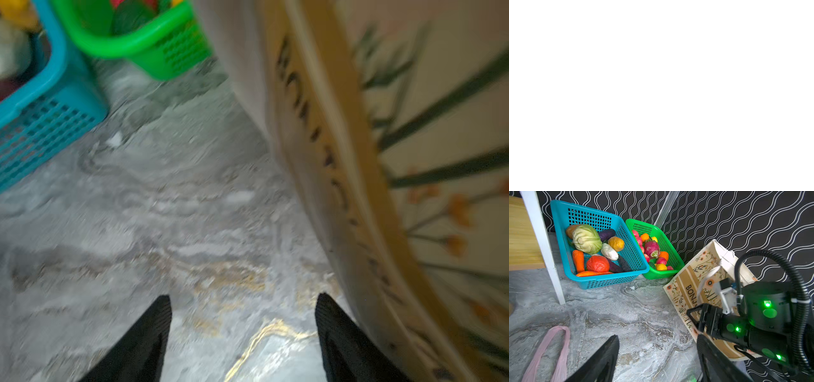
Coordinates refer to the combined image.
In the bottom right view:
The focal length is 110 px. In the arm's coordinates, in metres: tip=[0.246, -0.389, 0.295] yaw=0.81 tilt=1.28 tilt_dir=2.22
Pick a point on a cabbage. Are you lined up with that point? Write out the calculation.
Cabbage: at (586, 238)
Spot straight below the gripper: (603, 375)
Error right in the image: about -0.181 m
Error up in the image: about 0.325 m
Image right, in the arm's axes = (cos(yaw), sin(yaw)) = (cos(0.81), sin(0.81)) = (0.689, 0.724)
Image up, in the arm's axes = (-sin(yaw), cos(yaw)) = (-0.724, 0.689)
Move = error right * image right + error up * image up = -0.181 * (0.689, 0.724) + 0.325 * (-0.724, 0.689) = (-0.360, 0.093) m
Goal = tip + move = (0.246, -0.389) + (-0.360, 0.093) = (-0.114, -0.296) m
Distance to move = sqrt((-0.360)^2 + 0.093^2) = 0.372 m
Lined up (within 0.02 m)? 0.372 >= 0.02, so no
